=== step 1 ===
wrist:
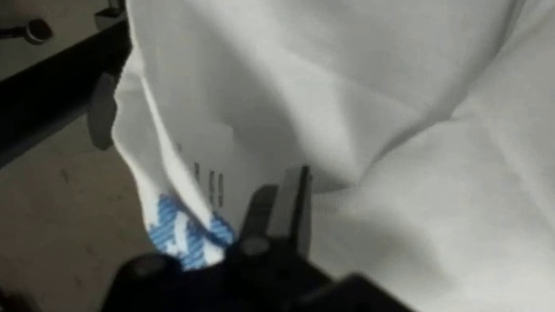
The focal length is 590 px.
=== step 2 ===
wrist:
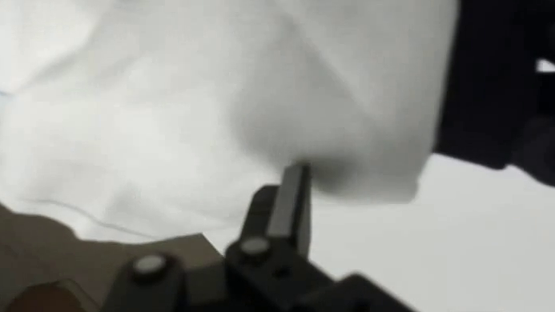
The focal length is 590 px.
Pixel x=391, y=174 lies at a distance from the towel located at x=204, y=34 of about 5.8 centimeters.
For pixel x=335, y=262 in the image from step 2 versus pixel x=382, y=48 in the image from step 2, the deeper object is pixel x=335, y=262 in the image from step 2.
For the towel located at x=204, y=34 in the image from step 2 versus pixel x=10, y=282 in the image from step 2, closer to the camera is the towel located at x=204, y=34 in the image from step 2.
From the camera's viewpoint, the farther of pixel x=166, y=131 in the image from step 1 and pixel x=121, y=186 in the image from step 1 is pixel x=121, y=186 in the image from step 1.
